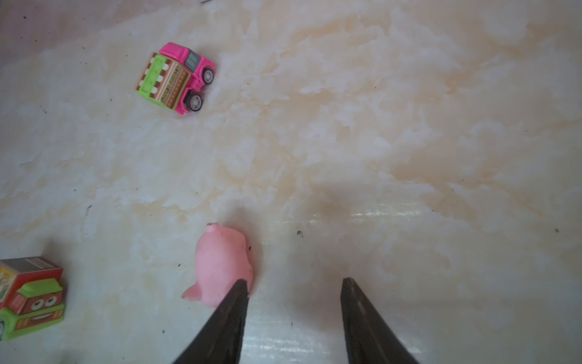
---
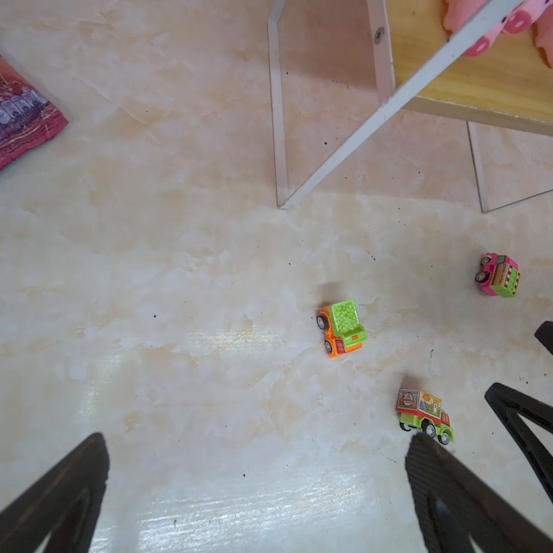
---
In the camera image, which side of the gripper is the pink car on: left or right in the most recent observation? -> right
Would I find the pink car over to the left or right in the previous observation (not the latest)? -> left
